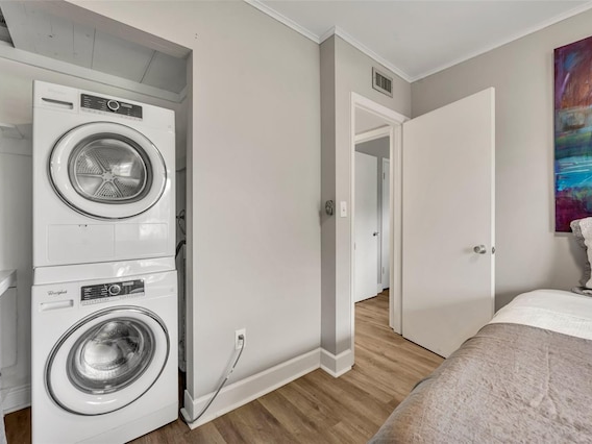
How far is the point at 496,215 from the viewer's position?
2.15 meters

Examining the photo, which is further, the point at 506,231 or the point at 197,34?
the point at 506,231

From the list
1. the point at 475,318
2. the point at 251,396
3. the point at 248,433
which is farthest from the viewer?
the point at 475,318

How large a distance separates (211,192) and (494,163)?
2.00 meters

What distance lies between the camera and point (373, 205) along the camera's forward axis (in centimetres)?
401

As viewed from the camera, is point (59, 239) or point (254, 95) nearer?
point (59, 239)

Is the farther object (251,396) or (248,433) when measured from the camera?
(251,396)

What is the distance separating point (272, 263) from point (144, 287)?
767mm

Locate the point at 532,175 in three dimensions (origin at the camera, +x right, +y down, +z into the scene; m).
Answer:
(1.70, -0.33, 1.98)

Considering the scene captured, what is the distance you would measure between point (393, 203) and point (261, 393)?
6.48 ft

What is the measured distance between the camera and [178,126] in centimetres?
221

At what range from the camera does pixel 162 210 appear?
147cm

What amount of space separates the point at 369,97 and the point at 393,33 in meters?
0.45

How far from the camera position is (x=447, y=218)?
2.19 metres

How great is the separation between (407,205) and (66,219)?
2.45 m

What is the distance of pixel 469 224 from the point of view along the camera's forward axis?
2053 mm

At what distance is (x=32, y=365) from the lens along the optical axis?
1139mm

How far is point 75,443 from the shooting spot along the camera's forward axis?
1230mm

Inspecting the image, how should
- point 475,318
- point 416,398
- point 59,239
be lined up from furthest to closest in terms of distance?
point 475,318 → point 59,239 → point 416,398

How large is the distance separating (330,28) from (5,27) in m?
1.96

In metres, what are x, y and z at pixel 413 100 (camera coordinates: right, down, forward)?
(1.16, -1.20, 2.70)

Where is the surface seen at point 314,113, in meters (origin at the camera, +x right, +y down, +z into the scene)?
(0.14, -0.83, 2.07)

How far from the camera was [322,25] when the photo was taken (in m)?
1.93
